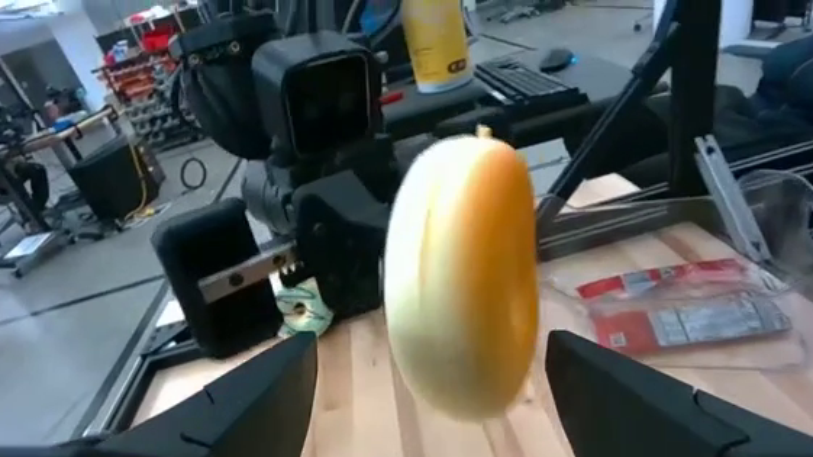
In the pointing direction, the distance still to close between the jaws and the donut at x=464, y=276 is 0.008 m.
